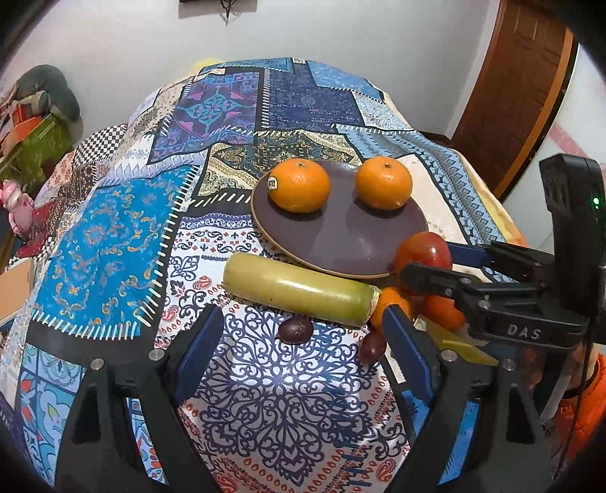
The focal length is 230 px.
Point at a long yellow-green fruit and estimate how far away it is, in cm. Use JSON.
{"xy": [299, 290], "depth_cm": 15.7}
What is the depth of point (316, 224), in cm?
23.4
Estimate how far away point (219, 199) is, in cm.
24.2
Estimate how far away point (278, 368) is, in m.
0.139
